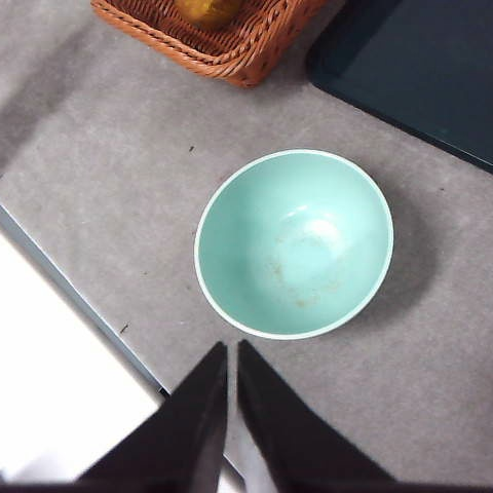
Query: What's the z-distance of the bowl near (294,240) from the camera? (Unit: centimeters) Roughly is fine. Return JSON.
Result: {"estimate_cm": 33}
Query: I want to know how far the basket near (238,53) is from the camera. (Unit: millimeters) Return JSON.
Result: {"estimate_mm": 329}
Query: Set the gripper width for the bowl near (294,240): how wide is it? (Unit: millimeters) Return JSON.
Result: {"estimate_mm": 124}
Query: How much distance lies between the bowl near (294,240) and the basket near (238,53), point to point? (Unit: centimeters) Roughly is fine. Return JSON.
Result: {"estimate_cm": 14}
